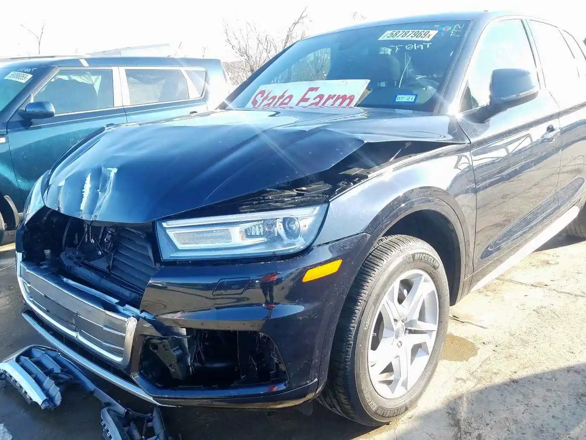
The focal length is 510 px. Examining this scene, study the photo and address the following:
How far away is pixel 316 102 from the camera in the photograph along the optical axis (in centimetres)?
281

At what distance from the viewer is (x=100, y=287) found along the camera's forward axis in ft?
6.71

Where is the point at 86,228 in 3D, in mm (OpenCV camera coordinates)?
(-933, 38, 2302)

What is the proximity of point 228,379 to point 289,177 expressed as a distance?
75 centimetres

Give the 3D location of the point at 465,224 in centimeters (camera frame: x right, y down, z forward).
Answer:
(81, 2, 241)

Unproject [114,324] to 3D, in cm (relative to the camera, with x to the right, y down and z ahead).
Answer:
(-64, 37, 181)

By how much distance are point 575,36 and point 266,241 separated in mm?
3593

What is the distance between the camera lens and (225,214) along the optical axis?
1752 mm

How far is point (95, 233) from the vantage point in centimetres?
222

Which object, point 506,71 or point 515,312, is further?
point 515,312

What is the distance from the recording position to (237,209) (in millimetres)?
1768

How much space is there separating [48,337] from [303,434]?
1.19 m

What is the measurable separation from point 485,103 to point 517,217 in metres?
0.68

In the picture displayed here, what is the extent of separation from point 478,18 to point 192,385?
7.98 ft

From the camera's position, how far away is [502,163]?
2624 mm

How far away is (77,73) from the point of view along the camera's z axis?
5.04m

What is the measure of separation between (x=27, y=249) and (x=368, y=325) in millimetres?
1602

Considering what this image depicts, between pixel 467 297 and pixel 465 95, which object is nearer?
pixel 465 95

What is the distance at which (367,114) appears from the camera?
2472 millimetres

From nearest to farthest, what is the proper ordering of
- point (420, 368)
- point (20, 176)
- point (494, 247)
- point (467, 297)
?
point (420, 368) → point (494, 247) → point (467, 297) → point (20, 176)

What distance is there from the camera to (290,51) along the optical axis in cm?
358

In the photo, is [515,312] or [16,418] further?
[515,312]

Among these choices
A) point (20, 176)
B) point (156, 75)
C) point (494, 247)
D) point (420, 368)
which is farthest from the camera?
point (156, 75)
